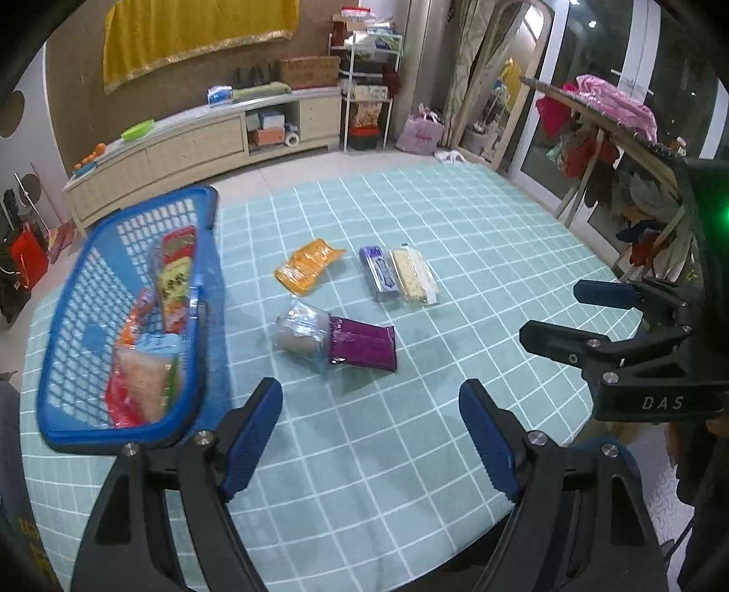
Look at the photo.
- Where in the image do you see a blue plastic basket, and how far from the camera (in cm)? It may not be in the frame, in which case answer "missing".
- [201, 255], 18 centimetres
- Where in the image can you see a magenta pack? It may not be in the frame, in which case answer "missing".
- [362, 344]
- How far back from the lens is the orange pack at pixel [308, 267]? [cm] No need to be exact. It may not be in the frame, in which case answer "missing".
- 34 centimetres.
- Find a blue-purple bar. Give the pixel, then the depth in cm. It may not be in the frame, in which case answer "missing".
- [378, 273], 33 centimetres
